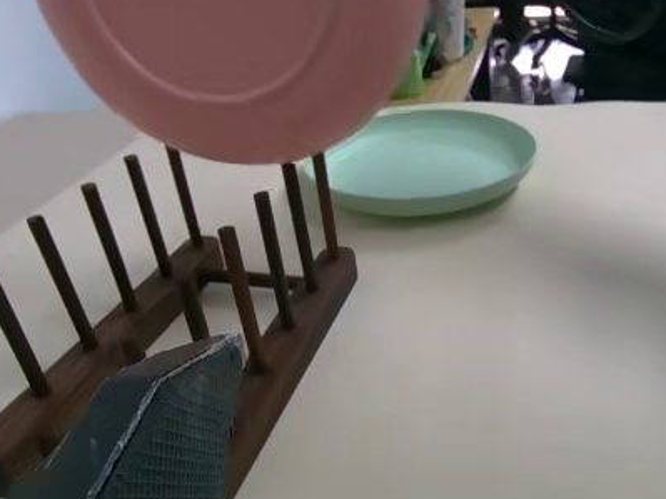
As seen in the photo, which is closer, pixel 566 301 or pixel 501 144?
pixel 566 301

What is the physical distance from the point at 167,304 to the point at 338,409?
14.1 cm

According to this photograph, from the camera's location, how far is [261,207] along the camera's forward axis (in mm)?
326

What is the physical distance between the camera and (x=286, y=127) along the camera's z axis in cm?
26.7

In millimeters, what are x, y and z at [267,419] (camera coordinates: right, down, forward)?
(-30, 80, 308)

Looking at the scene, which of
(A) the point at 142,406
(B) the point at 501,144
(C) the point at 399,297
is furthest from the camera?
(B) the point at 501,144

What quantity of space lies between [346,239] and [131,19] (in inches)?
9.56

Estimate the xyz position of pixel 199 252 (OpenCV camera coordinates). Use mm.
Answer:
(-87, 3, 449)

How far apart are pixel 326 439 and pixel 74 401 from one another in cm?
13.1

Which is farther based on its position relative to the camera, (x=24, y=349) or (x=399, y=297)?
(x=399, y=297)

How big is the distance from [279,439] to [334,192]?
8.91 inches

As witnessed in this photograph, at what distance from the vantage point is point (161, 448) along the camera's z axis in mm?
75

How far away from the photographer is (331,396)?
0.328 metres

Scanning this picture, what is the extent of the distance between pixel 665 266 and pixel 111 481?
15.52 inches

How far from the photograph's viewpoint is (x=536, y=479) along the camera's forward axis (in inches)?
10.25

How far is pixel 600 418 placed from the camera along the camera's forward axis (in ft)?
0.935

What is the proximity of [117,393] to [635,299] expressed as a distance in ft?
1.132

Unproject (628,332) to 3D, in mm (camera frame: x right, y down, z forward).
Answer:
(158, 44, 335)

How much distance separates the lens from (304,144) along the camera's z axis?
27.7 centimetres

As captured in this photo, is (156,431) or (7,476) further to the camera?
(7,476)

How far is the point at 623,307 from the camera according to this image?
1.166ft

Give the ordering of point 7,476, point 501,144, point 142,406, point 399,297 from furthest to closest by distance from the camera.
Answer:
point 501,144 → point 399,297 → point 7,476 → point 142,406

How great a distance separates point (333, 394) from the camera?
33.0 centimetres
